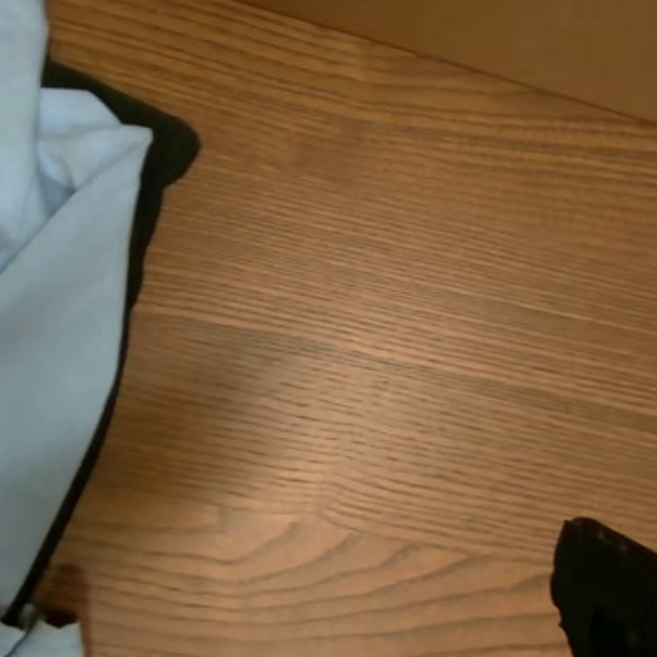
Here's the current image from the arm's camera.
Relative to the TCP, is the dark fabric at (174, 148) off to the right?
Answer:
no
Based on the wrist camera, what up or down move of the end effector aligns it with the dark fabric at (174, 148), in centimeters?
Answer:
2.4 up
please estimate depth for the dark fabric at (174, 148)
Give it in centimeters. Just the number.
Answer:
28.9
